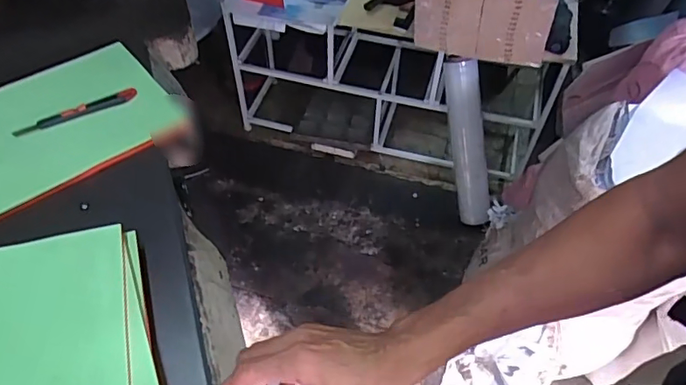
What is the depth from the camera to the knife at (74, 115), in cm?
68.6
